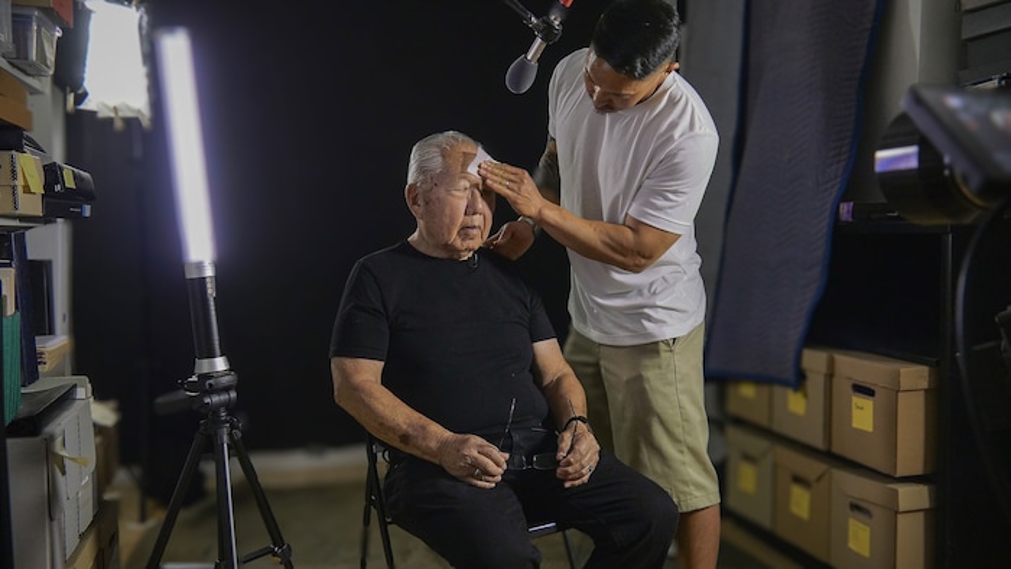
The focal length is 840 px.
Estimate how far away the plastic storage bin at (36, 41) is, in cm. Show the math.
Endpoints: (38, 9), (28, 75)
Actual span ~ 14.7 cm
Apparent span = sqrt((38 - 28)**2 + (75 - 9)**2) = 67 px
Distance from the camera = focal length * actual span / apparent span = 840 * 14.7 / 67 = 184.3 cm
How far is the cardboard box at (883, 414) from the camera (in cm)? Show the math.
Endpoints: (884, 357), (884, 474)
Actual span ~ 31.5 cm
Apparent span = 474 - 357 = 117 px
Distance from the camera = focal length * actual span / apparent span = 840 * 31.5 / 117 = 226.2 cm
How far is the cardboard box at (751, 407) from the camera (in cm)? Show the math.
Endpoints: (725, 404), (771, 404)
Actual span ~ 15.7 cm
Apparent span = 771 - 725 = 46 px
Distance from the camera = focal length * actual span / apparent span = 840 * 15.7 / 46 = 286.7 cm
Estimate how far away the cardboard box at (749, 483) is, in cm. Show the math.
Endpoints: (749, 427), (747, 520)
Actual span ~ 31.7 cm
Apparent span = sqrt((749 - 747)**2 + (520 - 427)**2) = 93 px
Distance from the camera = focal length * actual span / apparent span = 840 * 31.7 / 93 = 286.3 cm
